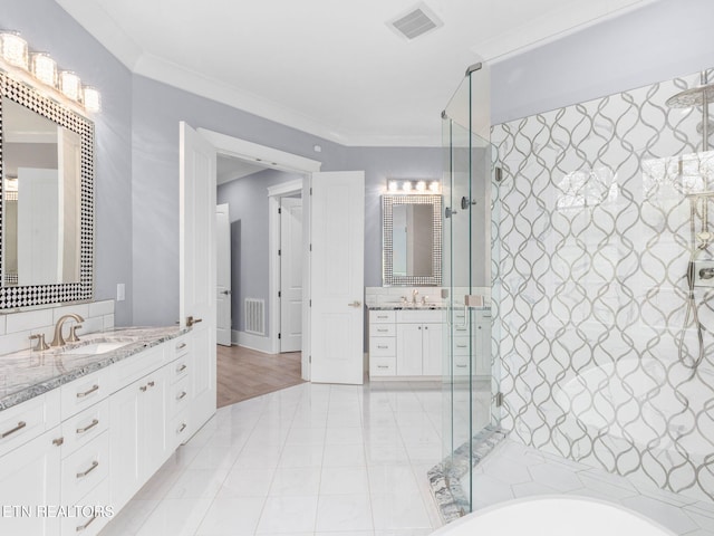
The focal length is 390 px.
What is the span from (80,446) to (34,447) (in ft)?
0.83

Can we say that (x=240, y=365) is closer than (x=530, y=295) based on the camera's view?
No

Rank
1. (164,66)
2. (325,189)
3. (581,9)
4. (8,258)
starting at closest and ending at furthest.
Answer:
(8,258) < (581,9) < (164,66) < (325,189)

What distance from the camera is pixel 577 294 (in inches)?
87.6

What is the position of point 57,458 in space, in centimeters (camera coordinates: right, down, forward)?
(-104, 66, 135)

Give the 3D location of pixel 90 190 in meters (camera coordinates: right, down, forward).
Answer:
(-1.61, -0.47, 2.35)

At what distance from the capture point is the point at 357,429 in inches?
118

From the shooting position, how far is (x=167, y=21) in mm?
2529

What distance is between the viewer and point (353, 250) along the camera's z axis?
418 cm

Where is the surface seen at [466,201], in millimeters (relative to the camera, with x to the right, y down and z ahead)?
(571, -345, 2018)

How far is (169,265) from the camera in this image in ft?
9.63

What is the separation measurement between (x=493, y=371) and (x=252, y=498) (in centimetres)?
170

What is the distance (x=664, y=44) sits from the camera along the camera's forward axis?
2.08 meters

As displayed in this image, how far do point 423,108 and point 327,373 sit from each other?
9.65 ft

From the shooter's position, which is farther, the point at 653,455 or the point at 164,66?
the point at 164,66

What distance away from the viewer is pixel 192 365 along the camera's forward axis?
9.17ft

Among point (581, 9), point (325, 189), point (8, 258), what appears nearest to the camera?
point (8, 258)

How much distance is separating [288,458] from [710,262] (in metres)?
2.50

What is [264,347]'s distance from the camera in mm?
5676

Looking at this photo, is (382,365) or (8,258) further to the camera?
(382,365)

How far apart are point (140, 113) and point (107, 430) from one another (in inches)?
88.1

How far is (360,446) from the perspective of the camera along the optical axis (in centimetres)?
271

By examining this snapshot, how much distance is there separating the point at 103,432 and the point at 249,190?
15.6ft
